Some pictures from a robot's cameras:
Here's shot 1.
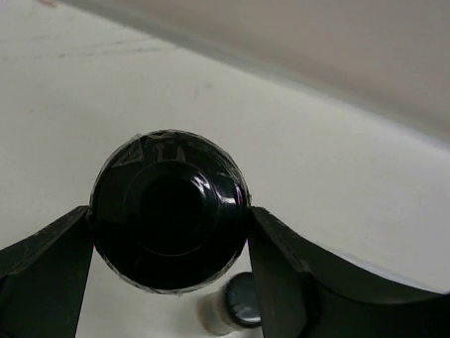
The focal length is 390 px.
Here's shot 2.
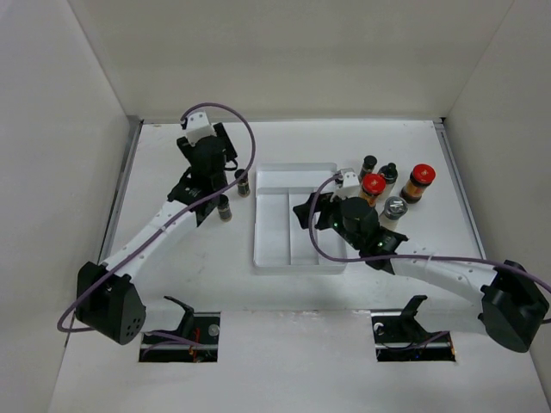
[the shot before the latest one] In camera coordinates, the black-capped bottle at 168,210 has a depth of 125 millimeters.
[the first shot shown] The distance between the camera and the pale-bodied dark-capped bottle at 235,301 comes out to 283 millimeters.
